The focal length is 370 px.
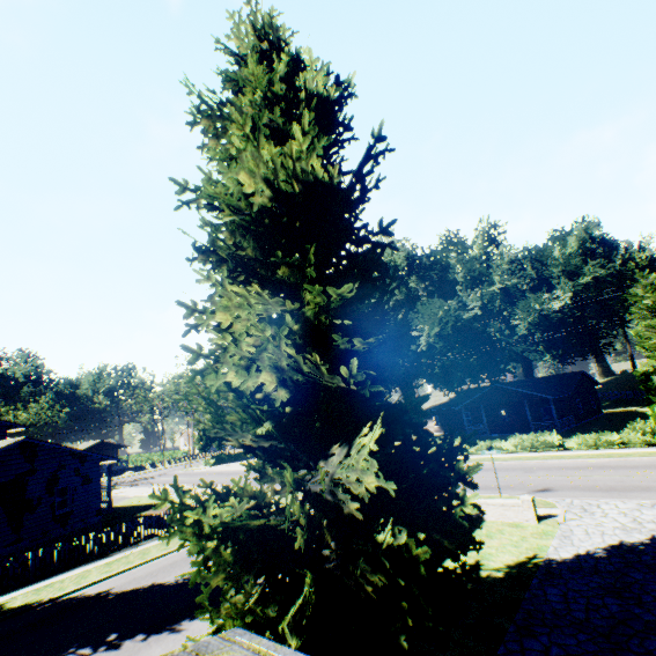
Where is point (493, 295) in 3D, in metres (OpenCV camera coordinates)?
(15.94, -3.13, 36.18)

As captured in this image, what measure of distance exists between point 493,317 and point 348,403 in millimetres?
33192

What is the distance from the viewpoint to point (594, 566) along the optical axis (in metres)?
10.8

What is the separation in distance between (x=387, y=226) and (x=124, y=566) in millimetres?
18466

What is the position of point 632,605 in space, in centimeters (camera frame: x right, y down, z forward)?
(723, 660, 881)

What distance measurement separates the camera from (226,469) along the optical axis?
49.1 m

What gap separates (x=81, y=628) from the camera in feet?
37.3

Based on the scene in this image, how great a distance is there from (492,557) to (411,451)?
23.5 feet

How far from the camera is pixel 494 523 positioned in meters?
15.4

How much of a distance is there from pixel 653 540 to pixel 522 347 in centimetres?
4626

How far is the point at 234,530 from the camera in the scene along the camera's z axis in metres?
6.56

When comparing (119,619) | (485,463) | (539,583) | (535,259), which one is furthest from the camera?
(535,259)

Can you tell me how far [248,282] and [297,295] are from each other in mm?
1322

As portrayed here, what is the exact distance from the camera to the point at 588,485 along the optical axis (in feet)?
61.4

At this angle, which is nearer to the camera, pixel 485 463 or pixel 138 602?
pixel 138 602

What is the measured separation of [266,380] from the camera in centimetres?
689

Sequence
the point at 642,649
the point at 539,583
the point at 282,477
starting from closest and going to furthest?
the point at 282,477 < the point at 642,649 < the point at 539,583

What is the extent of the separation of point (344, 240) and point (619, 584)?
37.7 ft

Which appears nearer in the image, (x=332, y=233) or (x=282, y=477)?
(x=282, y=477)

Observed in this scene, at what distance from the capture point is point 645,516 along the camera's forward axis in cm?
1377

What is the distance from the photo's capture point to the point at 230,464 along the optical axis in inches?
2148

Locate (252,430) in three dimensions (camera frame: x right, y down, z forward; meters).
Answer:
(-1.61, 2.19, 7.79)

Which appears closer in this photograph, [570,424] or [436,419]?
[570,424]
